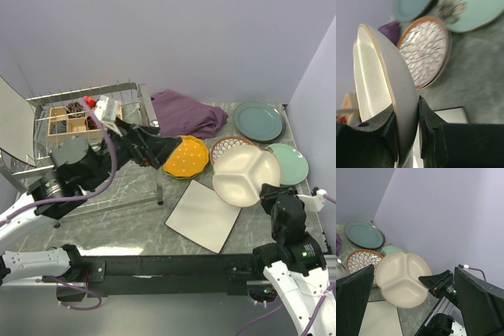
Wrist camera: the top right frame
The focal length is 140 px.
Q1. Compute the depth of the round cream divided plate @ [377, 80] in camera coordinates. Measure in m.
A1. About 0.211 metres.

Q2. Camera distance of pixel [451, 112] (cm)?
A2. About 32.2 centimetres.

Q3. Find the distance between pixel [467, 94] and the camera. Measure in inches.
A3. About 12.3 inches.

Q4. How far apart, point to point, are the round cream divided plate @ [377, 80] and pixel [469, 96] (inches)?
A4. About 8.0 inches.

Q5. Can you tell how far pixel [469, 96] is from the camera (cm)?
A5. About 30.9 centimetres.

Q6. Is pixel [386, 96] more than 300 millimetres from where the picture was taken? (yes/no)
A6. No.

